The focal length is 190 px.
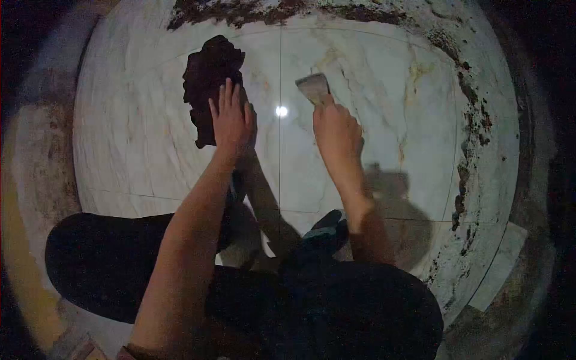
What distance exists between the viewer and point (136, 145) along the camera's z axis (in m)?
0.51

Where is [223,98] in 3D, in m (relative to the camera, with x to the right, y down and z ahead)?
(-0.134, -0.233, 0.371)

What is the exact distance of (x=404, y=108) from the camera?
1.105 ft

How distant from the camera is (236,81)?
1.207 ft

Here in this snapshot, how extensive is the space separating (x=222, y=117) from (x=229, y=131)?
0.05m

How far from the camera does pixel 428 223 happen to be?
40.6cm

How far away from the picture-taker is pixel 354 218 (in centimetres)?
27.4

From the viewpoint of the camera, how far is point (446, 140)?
0.33 meters

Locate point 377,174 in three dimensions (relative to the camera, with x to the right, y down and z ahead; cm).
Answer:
(23.3, -5.8, 40.1)

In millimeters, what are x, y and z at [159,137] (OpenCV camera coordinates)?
(-403, -202, 490)

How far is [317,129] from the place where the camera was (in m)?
0.30

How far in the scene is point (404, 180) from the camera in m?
0.39

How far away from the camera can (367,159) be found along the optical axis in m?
0.40

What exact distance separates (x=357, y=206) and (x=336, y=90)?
27.9 cm
